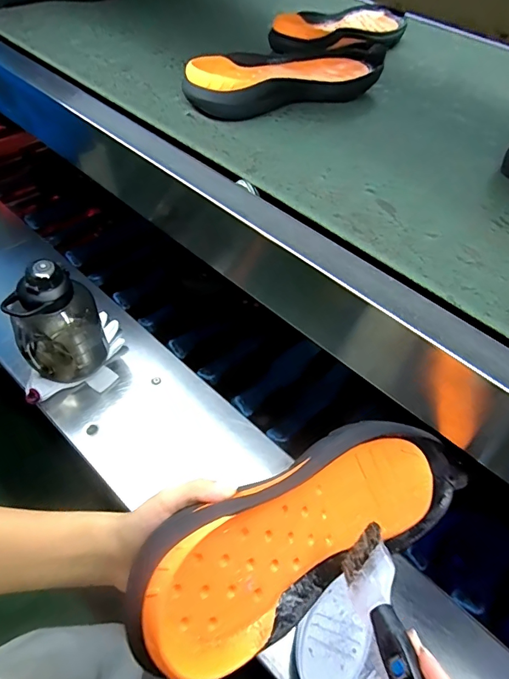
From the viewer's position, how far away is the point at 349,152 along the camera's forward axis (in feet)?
1.636

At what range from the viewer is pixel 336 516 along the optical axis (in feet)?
1.118

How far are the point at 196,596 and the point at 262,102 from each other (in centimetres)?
53.1

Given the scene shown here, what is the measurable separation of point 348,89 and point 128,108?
0.293 meters

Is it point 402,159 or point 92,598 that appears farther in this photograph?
point 92,598

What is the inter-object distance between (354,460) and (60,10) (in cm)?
84.5

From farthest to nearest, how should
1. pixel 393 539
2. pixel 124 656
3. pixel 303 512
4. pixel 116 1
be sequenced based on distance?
pixel 116 1
pixel 124 656
pixel 393 539
pixel 303 512

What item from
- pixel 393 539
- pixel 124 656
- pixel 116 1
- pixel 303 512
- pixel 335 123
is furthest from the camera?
pixel 116 1

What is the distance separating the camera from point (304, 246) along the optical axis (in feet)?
1.250

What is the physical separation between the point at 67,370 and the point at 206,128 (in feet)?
1.528

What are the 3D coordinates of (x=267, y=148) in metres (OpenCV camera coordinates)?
(0.015, -0.226, 0.492)

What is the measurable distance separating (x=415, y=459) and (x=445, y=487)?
0.050m

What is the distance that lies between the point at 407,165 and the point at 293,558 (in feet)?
1.430

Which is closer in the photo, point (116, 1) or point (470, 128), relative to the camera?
point (470, 128)

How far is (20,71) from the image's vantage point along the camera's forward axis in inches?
22.06

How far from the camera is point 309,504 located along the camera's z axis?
1.067ft

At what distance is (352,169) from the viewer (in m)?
0.476

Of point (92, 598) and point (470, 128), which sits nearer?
point (470, 128)

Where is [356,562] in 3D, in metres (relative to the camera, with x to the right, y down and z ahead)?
(0.069, 0.152, 0.282)

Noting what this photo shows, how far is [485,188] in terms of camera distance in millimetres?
472

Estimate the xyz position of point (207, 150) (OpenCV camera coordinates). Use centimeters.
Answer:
(-5.5, -21.9, 47.8)

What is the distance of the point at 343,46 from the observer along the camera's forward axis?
2.034 ft

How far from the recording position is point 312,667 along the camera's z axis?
1.666 feet
